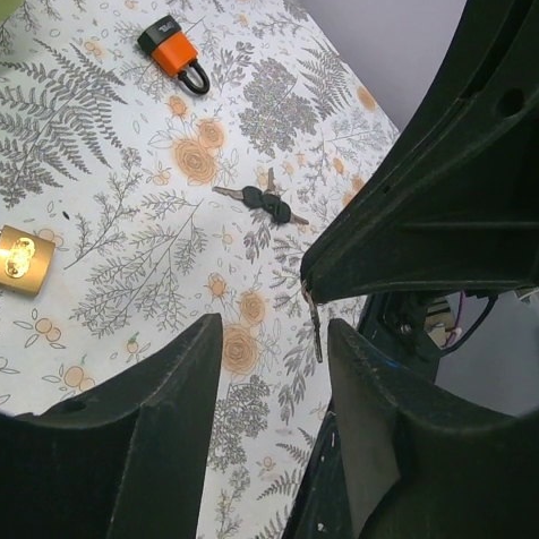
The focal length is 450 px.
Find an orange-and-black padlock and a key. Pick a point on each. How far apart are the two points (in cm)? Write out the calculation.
Orange-and-black padlock: at (162, 41), depth ~ 39.2 cm
Key: at (249, 196), depth ~ 42.4 cm
Offset in the image plane ~ 15.3 cm
Depth offset = 42.4 - 39.2 = 3.2 cm
Straight-line distance = sqrt(offset in the image plane**2 + depth offset**2) = sqrt(15.3**2 + 3.2**2) = 15.6 cm
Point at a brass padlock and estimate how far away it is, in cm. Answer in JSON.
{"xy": [20, 258], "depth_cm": 26.7}
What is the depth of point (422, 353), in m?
0.52
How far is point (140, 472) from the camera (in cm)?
6.2
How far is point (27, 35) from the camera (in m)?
0.33
